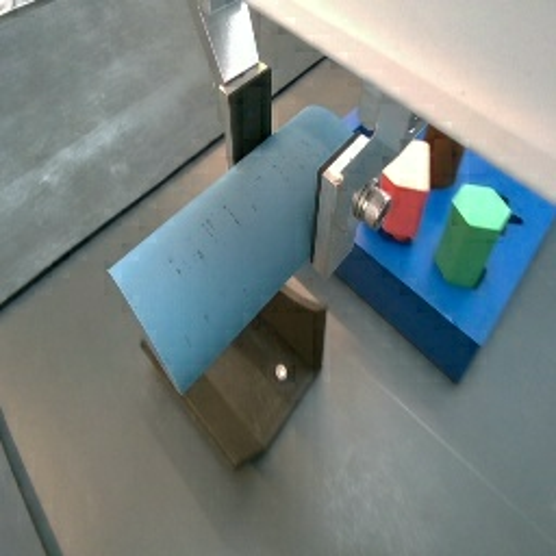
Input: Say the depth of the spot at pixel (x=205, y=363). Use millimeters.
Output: approximately 122 millimeters
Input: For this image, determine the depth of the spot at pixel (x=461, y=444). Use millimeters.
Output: approximately 271 millimeters
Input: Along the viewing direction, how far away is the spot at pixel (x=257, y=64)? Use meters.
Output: approximately 0.140 meters
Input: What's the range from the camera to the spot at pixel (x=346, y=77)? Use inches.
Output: approximately 22.3 inches
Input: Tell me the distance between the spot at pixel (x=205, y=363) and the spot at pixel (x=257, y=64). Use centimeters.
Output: approximately 9.4 centimeters
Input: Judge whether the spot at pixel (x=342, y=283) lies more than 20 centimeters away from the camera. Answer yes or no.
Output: yes
